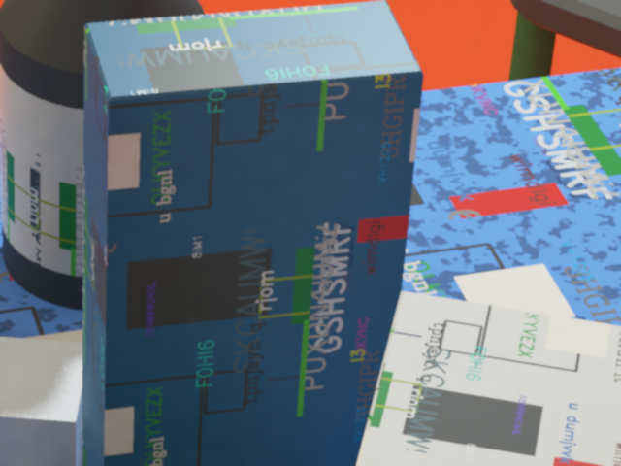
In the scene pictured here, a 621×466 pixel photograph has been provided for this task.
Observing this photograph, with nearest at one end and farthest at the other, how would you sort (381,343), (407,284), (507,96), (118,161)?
(118,161)
(381,343)
(407,284)
(507,96)

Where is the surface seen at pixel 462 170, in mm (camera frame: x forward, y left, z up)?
(946, -58, 24)

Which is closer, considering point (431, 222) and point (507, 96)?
point (431, 222)

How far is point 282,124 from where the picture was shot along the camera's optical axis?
66.5 cm

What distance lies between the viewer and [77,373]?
0.782 metres

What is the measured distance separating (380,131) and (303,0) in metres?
1.814

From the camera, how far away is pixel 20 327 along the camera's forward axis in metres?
0.854

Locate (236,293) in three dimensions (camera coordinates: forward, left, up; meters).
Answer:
(0.696, 0.021, -0.017)

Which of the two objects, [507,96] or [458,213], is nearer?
[458,213]

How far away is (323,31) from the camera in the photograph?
679mm

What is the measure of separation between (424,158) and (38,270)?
17.1 centimetres

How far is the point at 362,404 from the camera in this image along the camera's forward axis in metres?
0.733

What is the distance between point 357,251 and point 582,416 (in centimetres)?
14.7

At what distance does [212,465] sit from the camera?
733 mm

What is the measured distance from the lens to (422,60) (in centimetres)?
239.9

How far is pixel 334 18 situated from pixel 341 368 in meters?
0.106

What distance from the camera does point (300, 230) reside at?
0.688m

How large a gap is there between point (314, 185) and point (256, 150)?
0.072 ft

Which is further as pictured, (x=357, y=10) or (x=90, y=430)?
(x=90, y=430)

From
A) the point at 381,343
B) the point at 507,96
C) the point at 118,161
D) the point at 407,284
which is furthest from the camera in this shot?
the point at 507,96

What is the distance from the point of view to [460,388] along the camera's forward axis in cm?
57.0

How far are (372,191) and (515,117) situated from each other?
30.0 cm

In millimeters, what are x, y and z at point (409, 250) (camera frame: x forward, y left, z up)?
(903, -36, -7)
